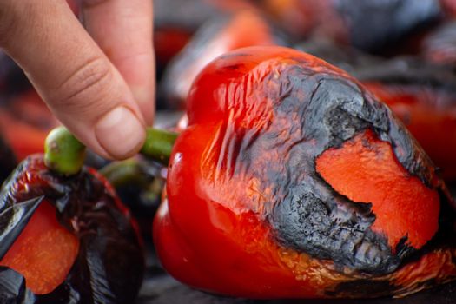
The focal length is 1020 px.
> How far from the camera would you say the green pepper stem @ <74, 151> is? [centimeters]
30.2cm
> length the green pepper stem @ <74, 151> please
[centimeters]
3.8cm
